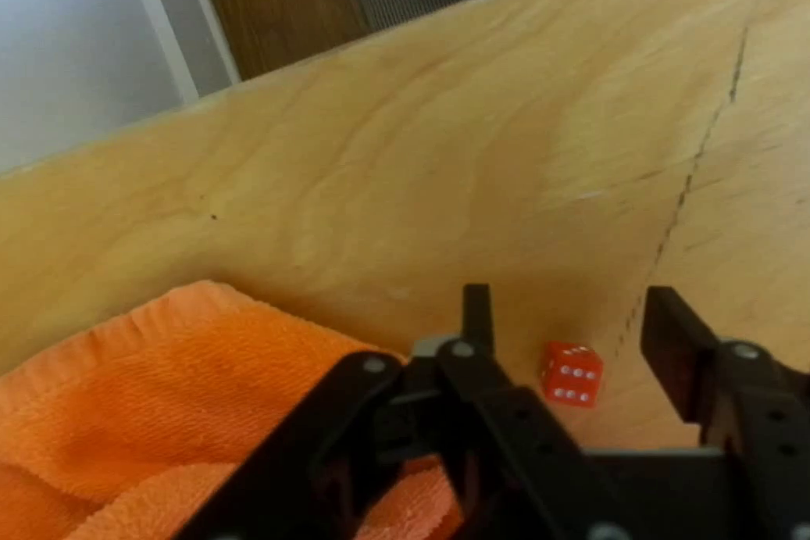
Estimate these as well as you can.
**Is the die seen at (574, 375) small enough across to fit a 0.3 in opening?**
no

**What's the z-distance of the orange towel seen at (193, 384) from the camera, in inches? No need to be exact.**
Its depth is about 7 in.

